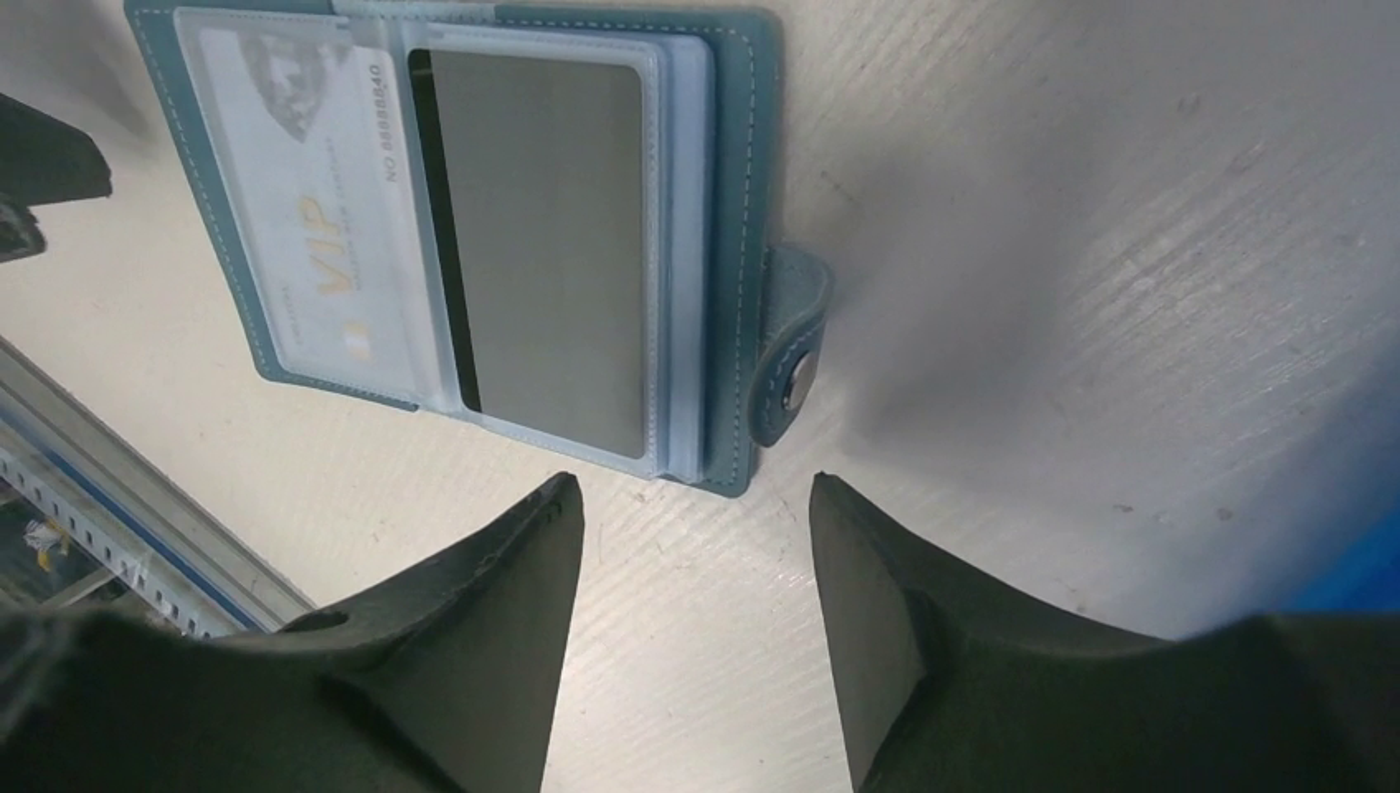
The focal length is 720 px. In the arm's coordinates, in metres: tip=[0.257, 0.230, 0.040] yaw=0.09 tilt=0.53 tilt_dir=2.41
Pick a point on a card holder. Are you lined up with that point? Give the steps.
Card holder: at (755, 321)
Spot straight below the gripper: (726, 444)
Gap right in the image ≈ 0.006 m
Gap up in the image ≈ 0.032 m
Image right, in the arm's axes = (cos(yaw), sin(yaw)) = (cos(0.09), sin(0.09)) = (0.996, 0.090)
Image up, in the arm's axes = (-sin(yaw), cos(yaw)) = (-0.090, 0.996)
Move = gap right × image right + gap up × image up = 0.006 × (0.996, 0.090) + 0.032 × (-0.090, 0.996) = (0.003, 0.032) m
Goal = tip + move = (0.257, 0.230) + (0.003, 0.032) = (0.260, 0.262) m
Distance to move = √(0.003² + 0.032²) = 0.032 m
Lined up (within 0.02 m)? 0.032 ≥ 0.02, so no
